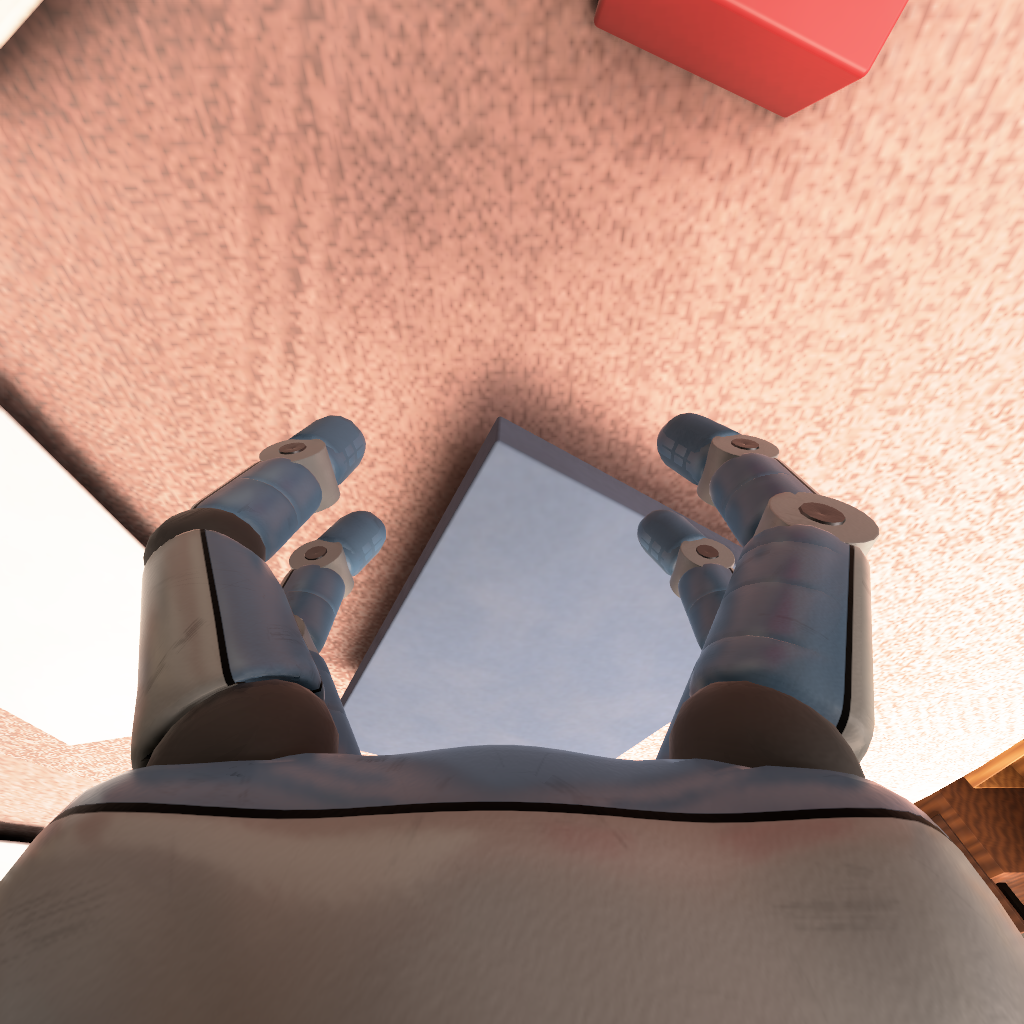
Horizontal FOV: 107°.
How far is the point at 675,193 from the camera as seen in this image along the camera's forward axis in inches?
6.90

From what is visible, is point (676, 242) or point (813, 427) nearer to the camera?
point (676, 242)

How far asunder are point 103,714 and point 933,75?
0.75 metres

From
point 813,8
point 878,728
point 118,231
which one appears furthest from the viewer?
point 878,728

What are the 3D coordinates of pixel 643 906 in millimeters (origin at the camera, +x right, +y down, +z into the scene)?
(8, 25, 24)

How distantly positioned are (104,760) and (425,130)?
75.6 centimetres

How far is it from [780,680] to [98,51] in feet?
0.99

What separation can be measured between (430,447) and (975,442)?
1.150 ft

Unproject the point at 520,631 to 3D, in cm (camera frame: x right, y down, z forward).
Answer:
(0.6, 7.8, 24.7)

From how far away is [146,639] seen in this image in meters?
0.05

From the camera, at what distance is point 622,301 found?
200 mm

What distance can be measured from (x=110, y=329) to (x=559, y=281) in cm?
24.6

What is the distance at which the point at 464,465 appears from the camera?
0.829ft

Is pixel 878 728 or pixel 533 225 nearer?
pixel 533 225

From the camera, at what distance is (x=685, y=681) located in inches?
10.91

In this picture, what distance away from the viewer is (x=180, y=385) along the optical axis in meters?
0.22

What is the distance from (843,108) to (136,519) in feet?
1.53

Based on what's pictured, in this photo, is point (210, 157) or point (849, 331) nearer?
point (210, 157)

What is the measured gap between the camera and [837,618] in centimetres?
5.2

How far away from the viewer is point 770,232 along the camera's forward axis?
7.22 inches

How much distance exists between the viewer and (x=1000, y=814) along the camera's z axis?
173.7cm

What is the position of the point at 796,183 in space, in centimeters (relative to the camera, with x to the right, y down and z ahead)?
(13.0, -15.0, 17.3)

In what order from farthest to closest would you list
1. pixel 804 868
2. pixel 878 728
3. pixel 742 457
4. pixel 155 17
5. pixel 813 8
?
pixel 878 728, pixel 155 17, pixel 813 8, pixel 742 457, pixel 804 868
